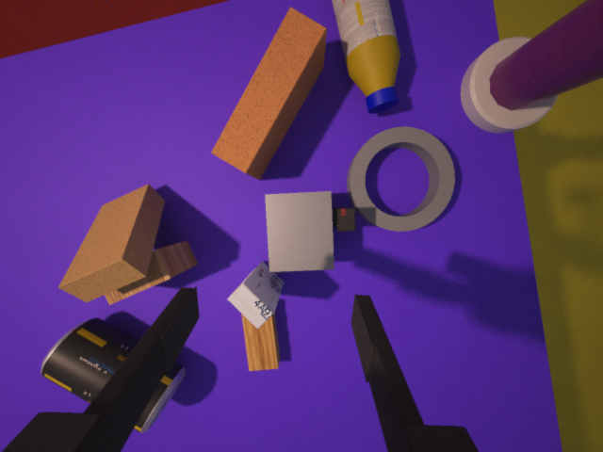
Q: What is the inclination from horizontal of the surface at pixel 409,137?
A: 1°
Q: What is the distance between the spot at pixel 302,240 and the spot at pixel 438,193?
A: 0.15 m
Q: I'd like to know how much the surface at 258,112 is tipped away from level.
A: 0°
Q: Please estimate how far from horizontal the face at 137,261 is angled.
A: 90°
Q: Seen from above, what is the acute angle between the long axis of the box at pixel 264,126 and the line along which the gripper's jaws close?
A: 62°
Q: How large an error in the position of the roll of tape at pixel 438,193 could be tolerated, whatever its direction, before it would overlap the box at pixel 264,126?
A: 0.08 m
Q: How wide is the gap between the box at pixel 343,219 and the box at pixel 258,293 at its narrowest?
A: 0.09 m
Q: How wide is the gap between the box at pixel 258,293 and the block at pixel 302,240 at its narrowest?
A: 0.01 m
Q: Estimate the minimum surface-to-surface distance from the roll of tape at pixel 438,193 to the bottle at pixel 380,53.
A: 0.02 m
